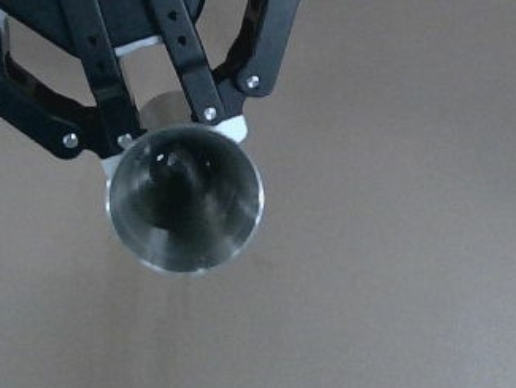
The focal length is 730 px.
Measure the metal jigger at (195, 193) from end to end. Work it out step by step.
Physical span ≈ 4.5 cm
Edge pixels: (120, 160), (259, 221)
Span in the image = √((259 − 120)² + (221 − 160)²) = 152 px
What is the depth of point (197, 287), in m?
0.423
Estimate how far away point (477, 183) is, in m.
0.433
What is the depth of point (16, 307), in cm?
41.6
